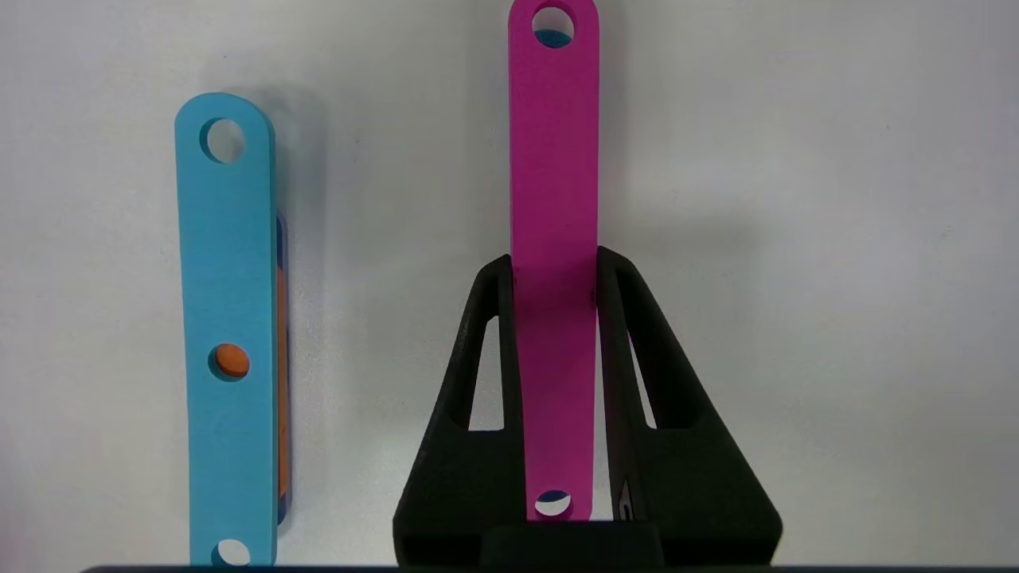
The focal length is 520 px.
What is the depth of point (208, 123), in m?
0.11
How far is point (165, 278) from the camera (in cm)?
12.8
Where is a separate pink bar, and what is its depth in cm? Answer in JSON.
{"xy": [553, 74], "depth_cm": 10.9}
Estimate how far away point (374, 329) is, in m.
0.13
